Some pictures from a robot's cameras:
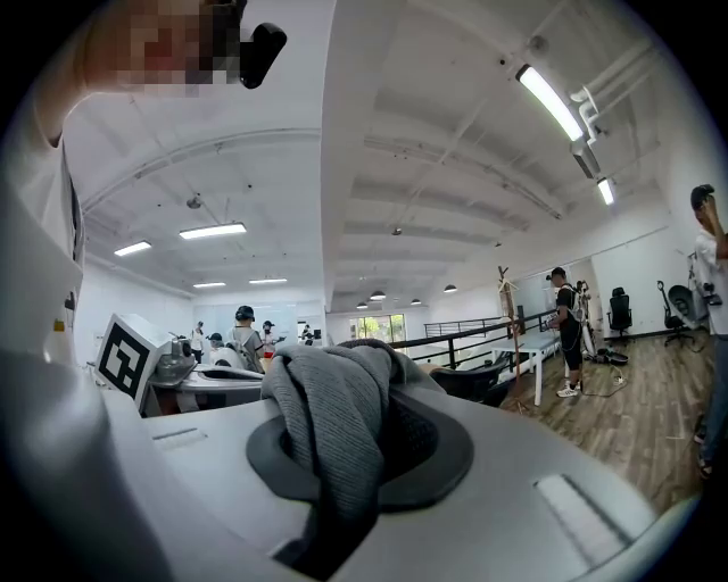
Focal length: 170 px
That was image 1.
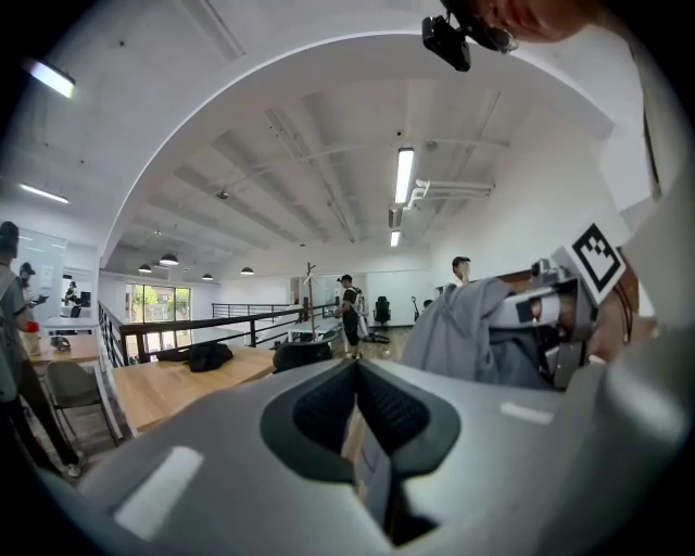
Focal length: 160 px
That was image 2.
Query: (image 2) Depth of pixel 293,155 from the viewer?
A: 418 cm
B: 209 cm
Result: B
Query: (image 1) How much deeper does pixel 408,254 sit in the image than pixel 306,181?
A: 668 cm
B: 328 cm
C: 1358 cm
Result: B
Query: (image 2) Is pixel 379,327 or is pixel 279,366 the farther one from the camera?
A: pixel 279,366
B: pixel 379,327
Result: B
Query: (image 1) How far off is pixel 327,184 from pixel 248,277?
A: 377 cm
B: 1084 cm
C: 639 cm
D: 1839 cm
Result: C
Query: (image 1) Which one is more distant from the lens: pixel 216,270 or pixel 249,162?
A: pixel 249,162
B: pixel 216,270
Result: B
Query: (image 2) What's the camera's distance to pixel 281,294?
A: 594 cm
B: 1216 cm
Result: A
